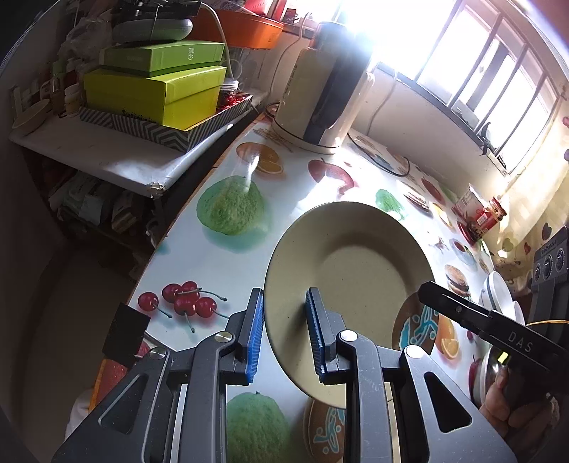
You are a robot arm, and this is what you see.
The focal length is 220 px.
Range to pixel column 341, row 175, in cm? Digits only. 34.8
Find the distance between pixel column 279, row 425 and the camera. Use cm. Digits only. 12.7
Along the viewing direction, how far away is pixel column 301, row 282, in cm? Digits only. 12.7
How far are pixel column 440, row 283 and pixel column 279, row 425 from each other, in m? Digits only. 0.305
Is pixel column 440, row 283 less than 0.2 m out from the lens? No.
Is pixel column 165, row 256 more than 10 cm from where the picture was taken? Yes.
